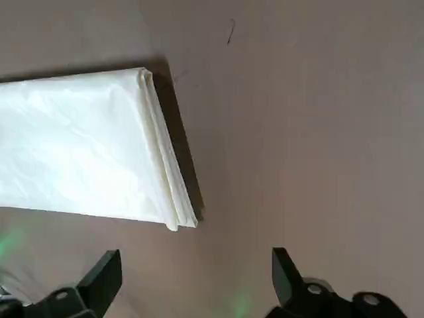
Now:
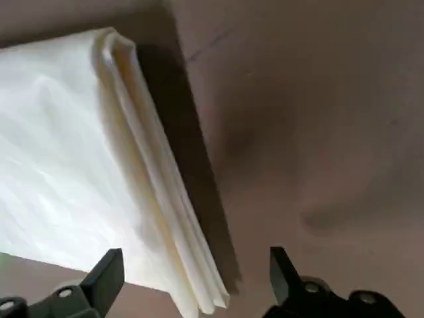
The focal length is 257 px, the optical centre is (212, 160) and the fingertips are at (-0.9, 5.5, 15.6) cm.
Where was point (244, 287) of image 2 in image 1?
[206, 216]
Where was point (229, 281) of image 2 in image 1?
[196, 210]
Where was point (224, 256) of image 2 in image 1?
[193, 193]
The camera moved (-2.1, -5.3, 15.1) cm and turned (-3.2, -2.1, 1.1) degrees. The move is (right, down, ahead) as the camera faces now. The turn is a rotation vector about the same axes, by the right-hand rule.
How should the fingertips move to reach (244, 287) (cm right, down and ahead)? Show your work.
Same point in image 1: (206, 216)
Lens distortion: small
Without the rotation = (206, 216) rotated by (3.2, 2.1, -1.1) degrees = (216, 201)
Parallax in y = 201 − 287 = -86 px
Pixels from centre = 201 − 160 = 41 px
Depth = (focal length × move down − pixels from centre × move ahead) / parallax = (257 × (-5.3) − 41 × 15.1) / (-86) = (-1362.1 − 619.1) / (-86) = -1981.2 / (-86) = 23.0 cm
Right of the camera = (x − centre x) × depth / focal length = (244 − 212) × 23.0 / 257 = 2.9 cm
Down from the camera = (y − centre y) × depth / focal length = (287 − 160) × 23.0 / 257 = 11.4 cm
Offset = (right, down, depth) − fingertips = (2.9, 11.4, 23.0) − (-0.9, 5.5, 15.6) = (3.8, 5.9, 7.4) cm
Between the fingers? no
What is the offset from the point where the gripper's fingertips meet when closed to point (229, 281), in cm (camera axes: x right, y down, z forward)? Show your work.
Same point in image 1: (196, 210)
Lens distortion: small
Without the rotation = (196, 210) rotated by (3.2, 2.1, -1.1) degrees = (206, 195)
Parallax in y = 195 − 281 = -86 px
Pixels from centre = 195 − 160 = 35 px
Depth = (focal length × move down − pixels from centre × move ahead) / parallax = (257 × (-5.3) − 35 × 15.1) / (-86) = (-1362.1 − 528.5) / (-86) = -1890.6 / (-86) = 22.0 cm
Right of the camera = (x − centre x) × depth / focal length = (229 − 212) × 22.0 / 257 = 1.5 cm
Down from the camera = (y − centre y) × depth / focal length = (281 − 160) × 22.0 / 257 = 10.4 cm
Offset = (right, down, depth) − fingertips = (1.5, 10.4, 22.0) − (-0.9, 5.5, 15.6) = (2.4, 4.9, 6.4) cm
Between the fingers? no
